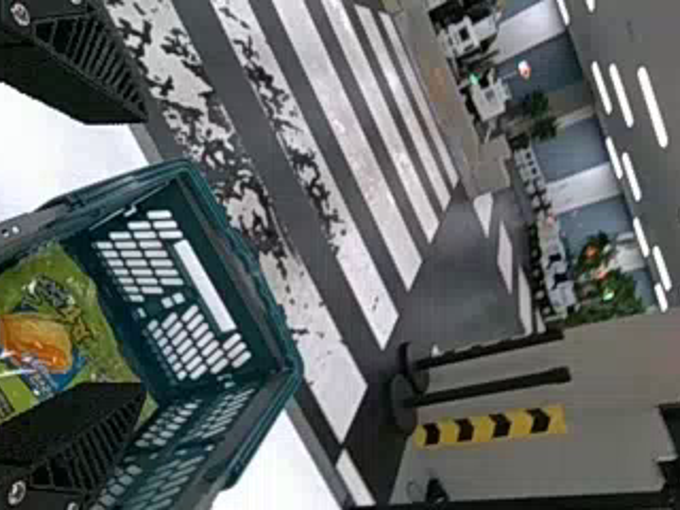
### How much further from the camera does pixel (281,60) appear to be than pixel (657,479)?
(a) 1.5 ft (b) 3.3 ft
a

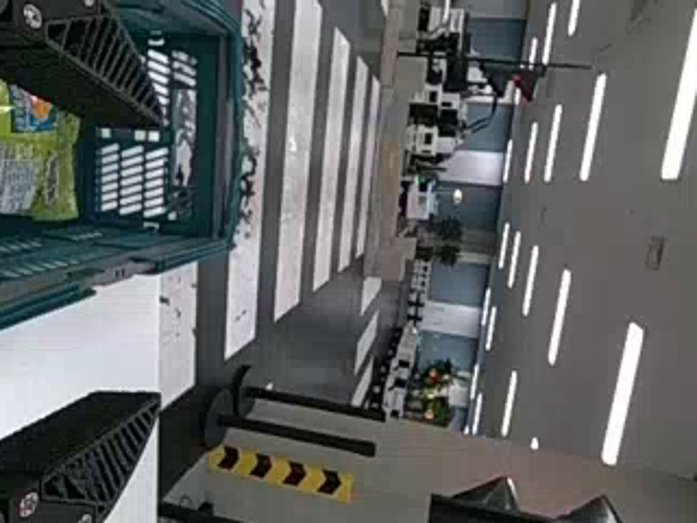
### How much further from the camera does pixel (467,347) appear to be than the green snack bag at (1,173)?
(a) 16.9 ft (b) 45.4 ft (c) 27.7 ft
b

